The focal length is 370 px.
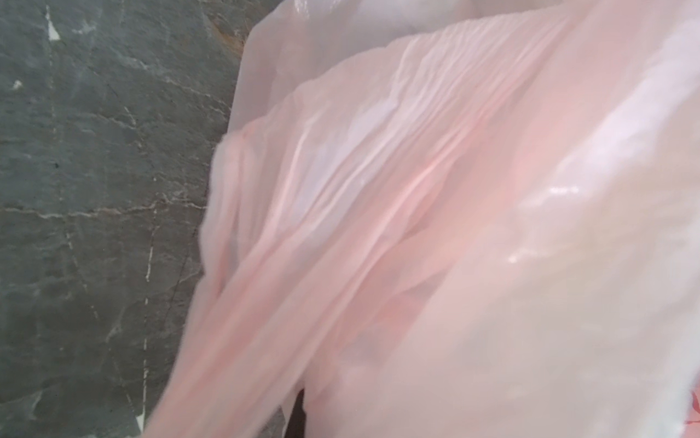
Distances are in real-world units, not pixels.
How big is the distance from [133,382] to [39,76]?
0.082m

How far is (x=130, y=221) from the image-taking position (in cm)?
10.2

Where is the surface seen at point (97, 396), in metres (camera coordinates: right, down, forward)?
(-0.068, 0.044, 0.095)

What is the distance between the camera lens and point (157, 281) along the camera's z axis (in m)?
0.106

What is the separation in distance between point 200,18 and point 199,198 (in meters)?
0.057

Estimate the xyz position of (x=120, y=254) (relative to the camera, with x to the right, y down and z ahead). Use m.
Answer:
(-0.066, 0.009, 0.100)

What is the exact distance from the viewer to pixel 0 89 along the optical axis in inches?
3.33

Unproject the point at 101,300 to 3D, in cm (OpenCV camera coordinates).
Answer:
(-6.9, 2.1, 9.7)

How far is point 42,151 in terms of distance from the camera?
0.294 feet

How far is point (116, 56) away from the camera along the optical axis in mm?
102

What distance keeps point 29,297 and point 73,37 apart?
0.066 m

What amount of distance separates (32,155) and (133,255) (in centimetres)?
3.5

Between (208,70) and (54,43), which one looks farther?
(208,70)

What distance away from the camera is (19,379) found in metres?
0.085

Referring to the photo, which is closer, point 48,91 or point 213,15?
point 48,91

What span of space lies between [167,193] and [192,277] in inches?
1.01

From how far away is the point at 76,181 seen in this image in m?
0.094

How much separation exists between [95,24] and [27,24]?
0.052 feet

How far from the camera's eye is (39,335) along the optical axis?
0.088 metres

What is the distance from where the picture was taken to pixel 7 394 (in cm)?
8.3

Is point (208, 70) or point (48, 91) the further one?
point (208, 70)
